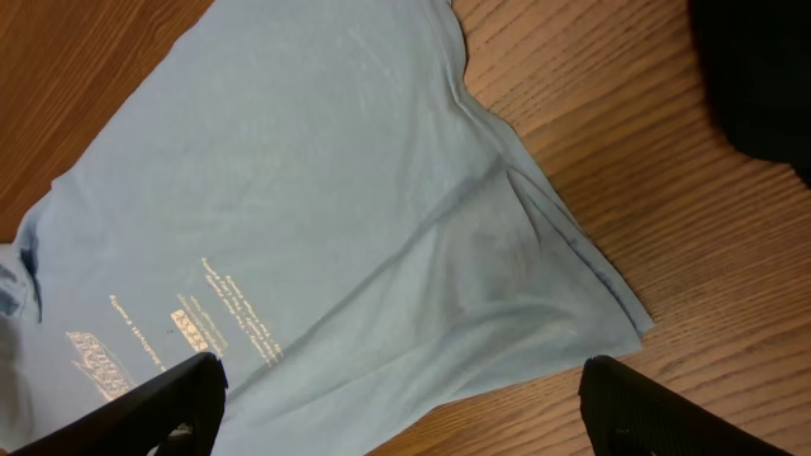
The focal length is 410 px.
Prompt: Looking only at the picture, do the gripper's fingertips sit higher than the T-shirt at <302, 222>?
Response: no

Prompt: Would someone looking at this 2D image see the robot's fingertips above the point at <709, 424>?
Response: yes

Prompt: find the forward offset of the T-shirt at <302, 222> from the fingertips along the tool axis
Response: 0.198 meters

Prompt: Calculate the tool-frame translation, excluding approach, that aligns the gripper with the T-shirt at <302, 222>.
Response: left: 0.073 meters, then down: 0.049 meters

